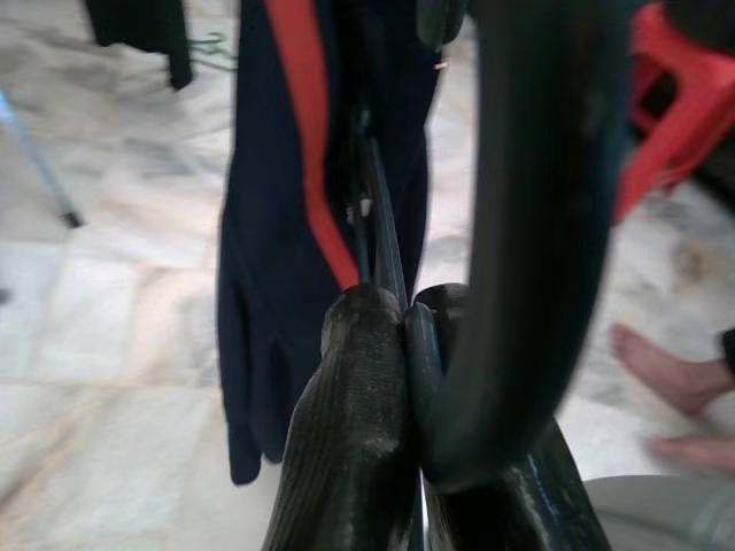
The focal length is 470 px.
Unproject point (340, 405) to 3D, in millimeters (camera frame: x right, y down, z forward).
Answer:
(-4, 17, 60)

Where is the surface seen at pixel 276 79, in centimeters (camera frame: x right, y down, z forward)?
(-3.1, -6.3, 14.7)

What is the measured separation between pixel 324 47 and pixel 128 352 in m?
0.802

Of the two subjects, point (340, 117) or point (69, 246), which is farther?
point (69, 246)

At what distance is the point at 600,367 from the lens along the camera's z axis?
98.7 centimetres

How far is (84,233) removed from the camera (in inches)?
35.16

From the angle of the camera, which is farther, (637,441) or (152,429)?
(637,441)

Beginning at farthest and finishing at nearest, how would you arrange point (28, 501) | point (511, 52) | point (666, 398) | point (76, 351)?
point (666, 398) > point (76, 351) > point (28, 501) > point (511, 52)

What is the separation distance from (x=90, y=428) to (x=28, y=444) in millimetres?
82

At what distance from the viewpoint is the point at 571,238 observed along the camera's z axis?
46mm

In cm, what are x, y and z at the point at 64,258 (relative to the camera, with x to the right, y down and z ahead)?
(-58.0, -3.2, 86.1)

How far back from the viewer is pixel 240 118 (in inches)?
6.41

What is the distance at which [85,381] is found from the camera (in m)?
0.761

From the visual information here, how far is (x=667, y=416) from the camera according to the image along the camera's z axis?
955 millimetres

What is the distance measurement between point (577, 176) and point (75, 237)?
1.033m

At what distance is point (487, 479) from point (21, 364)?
923 millimetres

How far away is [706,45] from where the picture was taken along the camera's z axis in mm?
936

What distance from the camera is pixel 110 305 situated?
834mm

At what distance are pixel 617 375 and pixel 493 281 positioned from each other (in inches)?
42.49

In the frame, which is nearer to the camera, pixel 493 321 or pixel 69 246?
pixel 493 321

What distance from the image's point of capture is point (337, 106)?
0.501 ft

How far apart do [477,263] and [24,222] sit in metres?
1.077

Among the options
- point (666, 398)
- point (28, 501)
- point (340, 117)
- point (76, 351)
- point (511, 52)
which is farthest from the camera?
point (666, 398)
